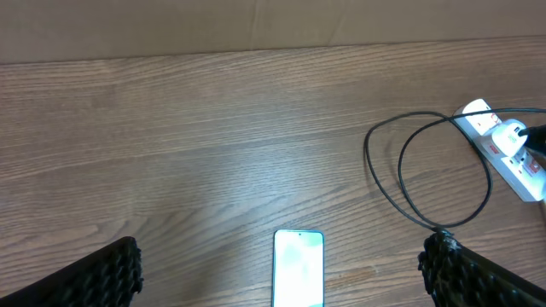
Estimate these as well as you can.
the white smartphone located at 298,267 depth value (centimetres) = 40.6
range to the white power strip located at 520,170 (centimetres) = 49.1
